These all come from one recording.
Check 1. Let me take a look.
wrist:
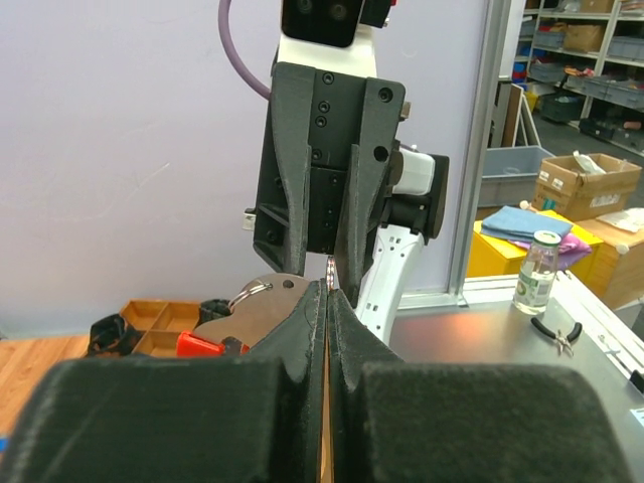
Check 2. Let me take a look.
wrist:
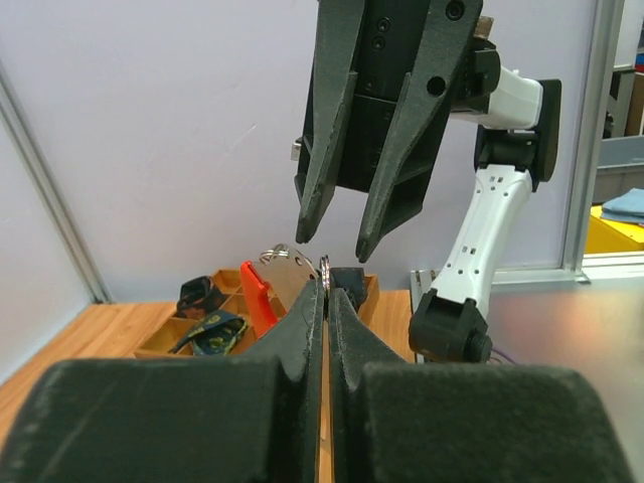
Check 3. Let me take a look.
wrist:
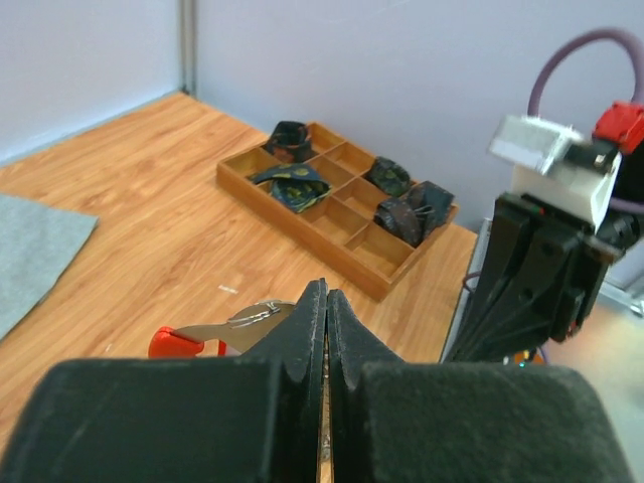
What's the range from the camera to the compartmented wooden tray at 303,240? 61.0 centimetres.
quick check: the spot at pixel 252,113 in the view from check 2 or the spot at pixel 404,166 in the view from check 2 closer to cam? The spot at pixel 404,166 in the view from check 2.
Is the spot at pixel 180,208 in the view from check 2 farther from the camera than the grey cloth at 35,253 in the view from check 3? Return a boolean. True
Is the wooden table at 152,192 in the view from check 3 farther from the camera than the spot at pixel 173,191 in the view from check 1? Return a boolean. False
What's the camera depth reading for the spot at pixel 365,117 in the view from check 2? 19.9 centimetres.
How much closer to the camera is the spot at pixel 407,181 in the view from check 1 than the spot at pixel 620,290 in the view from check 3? 22.6 centimetres.
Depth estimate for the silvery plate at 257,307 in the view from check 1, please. 15.5 centimetres.
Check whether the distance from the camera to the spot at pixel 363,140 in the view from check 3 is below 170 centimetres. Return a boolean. True
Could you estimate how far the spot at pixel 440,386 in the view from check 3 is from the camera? 3.3 centimetres.
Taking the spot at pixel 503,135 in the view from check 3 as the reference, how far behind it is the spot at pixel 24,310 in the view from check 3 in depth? 21.2 centimetres.
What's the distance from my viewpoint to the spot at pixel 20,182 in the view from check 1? 69.5 centimetres.
